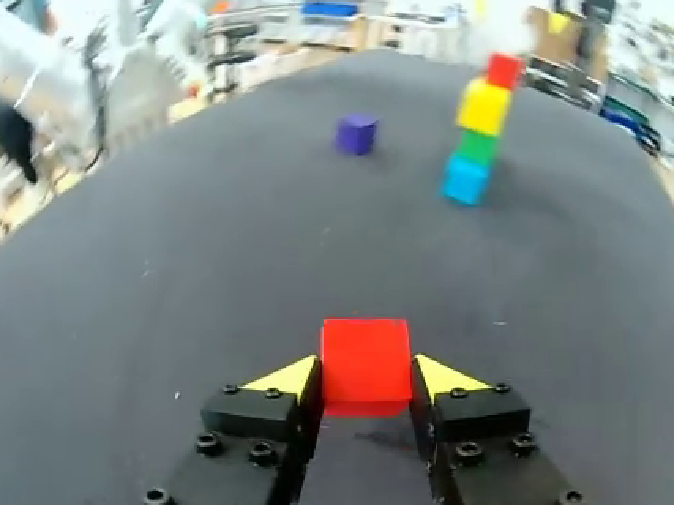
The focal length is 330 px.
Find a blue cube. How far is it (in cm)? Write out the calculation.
Location: (464, 187)
Endpoints: (445, 174), (484, 187)
Size in the image = √((484 − 445)² + (187 − 174)²) = 41 px
Real size ≈ 3.4 cm
Depth = focal length × real size / size in the image = 330 × 3.4 / 41 = 27.4 cm
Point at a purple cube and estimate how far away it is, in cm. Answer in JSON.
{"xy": [355, 131], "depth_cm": 29.6}
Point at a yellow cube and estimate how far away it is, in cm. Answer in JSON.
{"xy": [485, 101], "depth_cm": 23.1}
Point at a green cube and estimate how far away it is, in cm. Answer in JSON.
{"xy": [479, 149], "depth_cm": 25.6}
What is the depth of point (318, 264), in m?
0.207
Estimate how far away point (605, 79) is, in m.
2.837
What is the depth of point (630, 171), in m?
0.413
